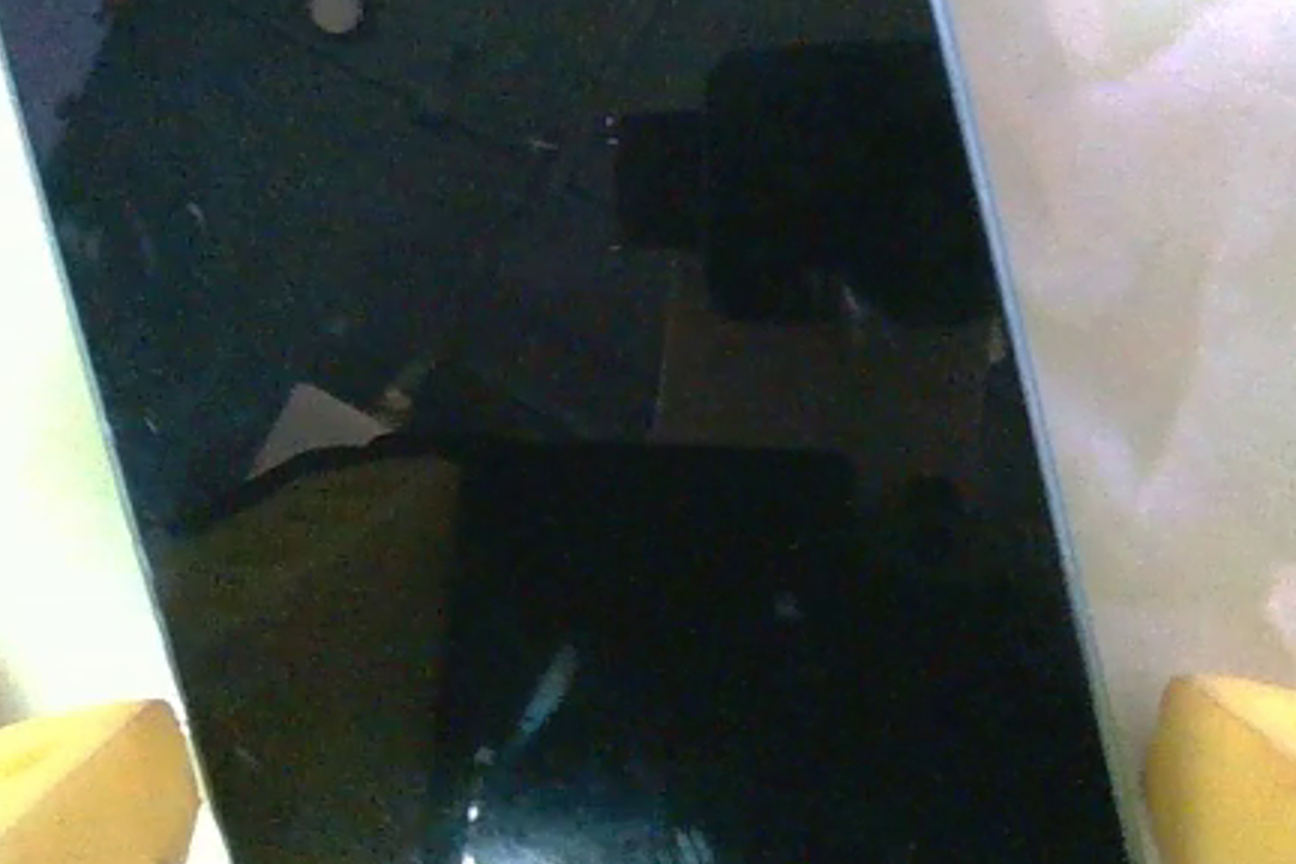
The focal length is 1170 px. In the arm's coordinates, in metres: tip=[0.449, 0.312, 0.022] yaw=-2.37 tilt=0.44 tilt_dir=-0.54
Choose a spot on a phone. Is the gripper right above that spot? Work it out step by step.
Phone: pixel (553, 346)
Spot straight below the gripper: (672, 744)
Offset right in the picture ~ -0.008 m
Offset up in the picture ~ 0.032 m
Picture right, in the arm's axes = (cos(yaw), sin(yaw)) = (cos(-2.37), sin(-2.37)) = (-0.717, -0.697)
Picture up, in the arm's axes = (-sin(yaw), cos(yaw)) = (0.697, -0.717)
Move = offset right * picture right + offset up * picture up = -0.008 * (-0.717, -0.697) + 0.032 * (0.697, -0.717) = (0.028, -0.017) m
Goal = tip + move = (0.449, 0.312) + (0.028, -0.017) = (0.477, 0.295) m
Length of the move = sqrt(0.028**2 + (-0.017)**2) = 0.033 m
Lined up (within 0.02 m)? 0.033 >= 0.02, so no
